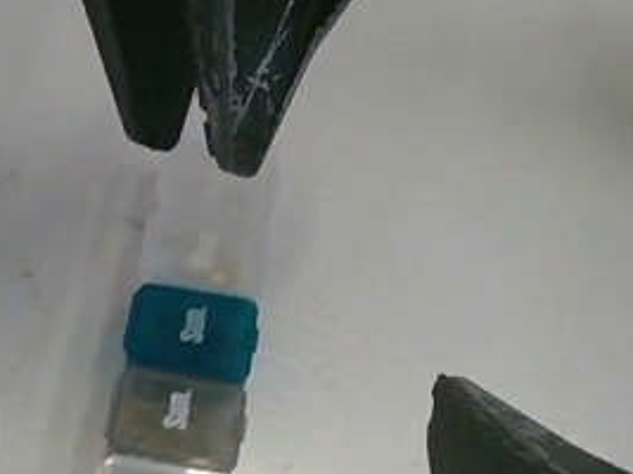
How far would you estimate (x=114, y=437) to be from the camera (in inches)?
10.32

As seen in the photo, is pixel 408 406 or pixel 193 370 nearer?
pixel 193 370

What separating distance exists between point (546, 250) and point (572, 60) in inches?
3.85

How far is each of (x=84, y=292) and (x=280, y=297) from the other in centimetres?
6.7

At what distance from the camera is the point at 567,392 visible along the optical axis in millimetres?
323

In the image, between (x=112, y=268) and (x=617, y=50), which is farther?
(x=617, y=50)

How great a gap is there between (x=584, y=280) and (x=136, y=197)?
16.5 cm

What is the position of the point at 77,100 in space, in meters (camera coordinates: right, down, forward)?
(-0.092, -0.052, 0.350)

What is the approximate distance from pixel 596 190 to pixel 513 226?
41 mm

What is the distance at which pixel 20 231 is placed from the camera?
316 mm

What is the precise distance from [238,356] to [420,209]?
10.5cm

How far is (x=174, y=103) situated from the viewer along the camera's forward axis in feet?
0.654

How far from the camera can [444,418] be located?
0.459ft

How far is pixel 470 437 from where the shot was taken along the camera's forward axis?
4.98 inches

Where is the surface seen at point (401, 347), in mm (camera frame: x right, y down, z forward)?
(28, 38, 320)

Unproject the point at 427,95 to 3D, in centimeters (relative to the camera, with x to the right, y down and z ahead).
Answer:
(4.3, -5.6, 38.3)

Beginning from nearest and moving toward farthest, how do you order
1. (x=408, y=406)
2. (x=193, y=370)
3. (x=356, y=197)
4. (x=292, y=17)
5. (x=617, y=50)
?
(x=292, y=17) → (x=193, y=370) → (x=408, y=406) → (x=356, y=197) → (x=617, y=50)

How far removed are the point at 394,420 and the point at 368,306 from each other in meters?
0.042

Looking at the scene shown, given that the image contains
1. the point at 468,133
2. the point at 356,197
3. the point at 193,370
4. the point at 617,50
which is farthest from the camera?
the point at 617,50

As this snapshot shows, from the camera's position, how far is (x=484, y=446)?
0.391 ft

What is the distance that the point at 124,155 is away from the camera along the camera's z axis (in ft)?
1.118

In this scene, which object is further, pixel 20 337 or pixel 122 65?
pixel 20 337

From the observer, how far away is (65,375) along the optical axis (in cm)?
29.1
